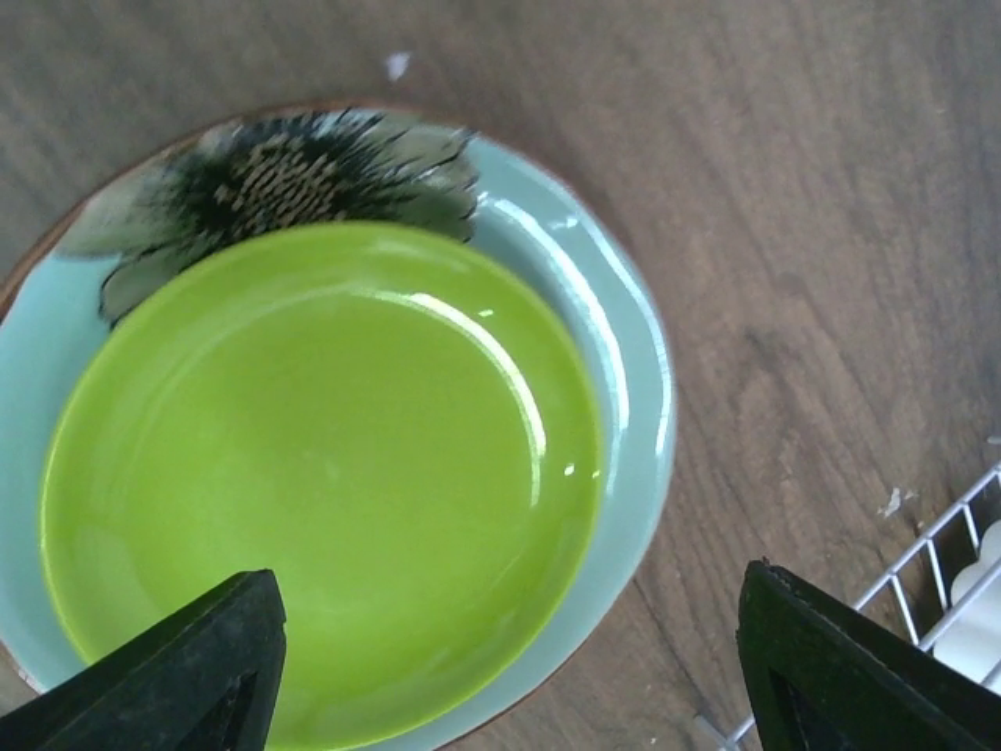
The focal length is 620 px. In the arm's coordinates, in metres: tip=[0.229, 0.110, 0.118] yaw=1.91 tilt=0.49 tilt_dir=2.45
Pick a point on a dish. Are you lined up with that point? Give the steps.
Dish: at (315, 471)
Going straight down, the gripper lands at: (374, 444)
Gap right in the image ≈ -0.017 m
Gap up in the image ≈ -0.006 m
Image right, in the arm's axes = (cos(yaw), sin(yaw)) = (cos(1.91), sin(1.91)) = (-0.333, 0.943)
Image up, in the arm's axes = (-sin(yaw), cos(yaw)) = (-0.943, -0.333)
Move = gap right · image right + gap up · image up = -0.017 · (-0.333, 0.943) + (-0.006) · (-0.943, -0.333) = (0.011, -0.014) m
Target = tip + move = (0.229, 0.110) + (0.011, -0.014) = (0.240, 0.096) m
Length of the move = √(0.011² + (-0.014)²) = 0.018 m
Lined up (within 0.02 m)? 0.018 < 0.02, so yes
